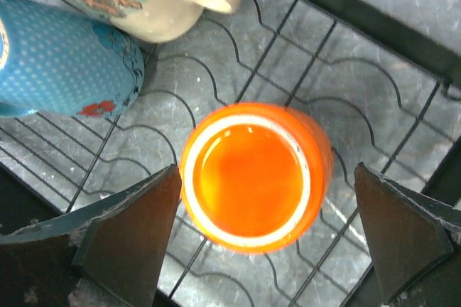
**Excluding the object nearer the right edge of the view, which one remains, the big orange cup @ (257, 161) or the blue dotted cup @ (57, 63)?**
the blue dotted cup

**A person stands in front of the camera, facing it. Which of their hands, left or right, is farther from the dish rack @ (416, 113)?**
right

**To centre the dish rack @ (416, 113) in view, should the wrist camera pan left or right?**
right

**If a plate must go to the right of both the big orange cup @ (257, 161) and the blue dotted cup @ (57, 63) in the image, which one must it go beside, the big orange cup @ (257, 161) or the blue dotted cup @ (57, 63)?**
the big orange cup

